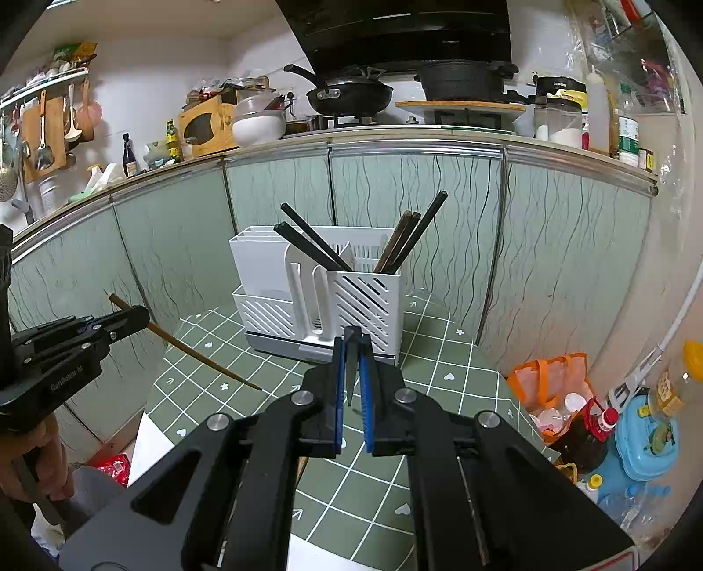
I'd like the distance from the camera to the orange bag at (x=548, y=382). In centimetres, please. 49.8 centimetres
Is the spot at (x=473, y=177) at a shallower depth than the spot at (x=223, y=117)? Yes
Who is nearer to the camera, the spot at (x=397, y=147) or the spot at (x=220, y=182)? The spot at (x=397, y=147)
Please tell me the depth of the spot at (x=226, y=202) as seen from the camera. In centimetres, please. 92.5 centimetres
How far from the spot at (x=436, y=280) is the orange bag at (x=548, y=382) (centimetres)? 41.9 centimetres
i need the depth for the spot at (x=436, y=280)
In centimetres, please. 71.1 centimetres
